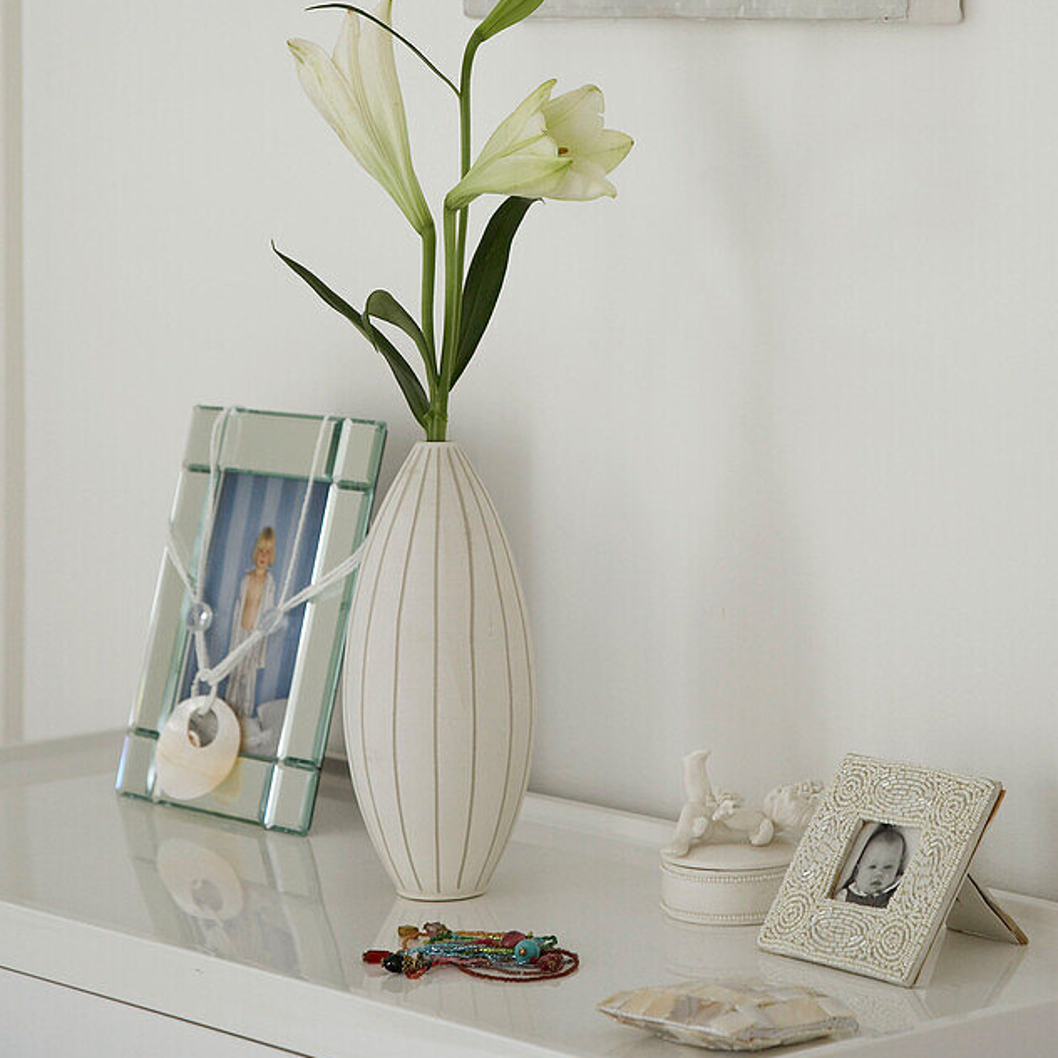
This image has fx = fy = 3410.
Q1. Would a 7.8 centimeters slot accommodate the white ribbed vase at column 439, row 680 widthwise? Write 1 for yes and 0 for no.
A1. 0

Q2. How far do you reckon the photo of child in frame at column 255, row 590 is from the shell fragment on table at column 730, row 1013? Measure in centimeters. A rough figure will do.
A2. 53 centimeters.

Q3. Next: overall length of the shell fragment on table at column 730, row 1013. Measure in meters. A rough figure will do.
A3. 0.12 meters.

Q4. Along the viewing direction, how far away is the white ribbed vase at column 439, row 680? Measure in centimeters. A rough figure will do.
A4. 178 centimeters.

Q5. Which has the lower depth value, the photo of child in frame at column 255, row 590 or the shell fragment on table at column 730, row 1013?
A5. The shell fragment on table.

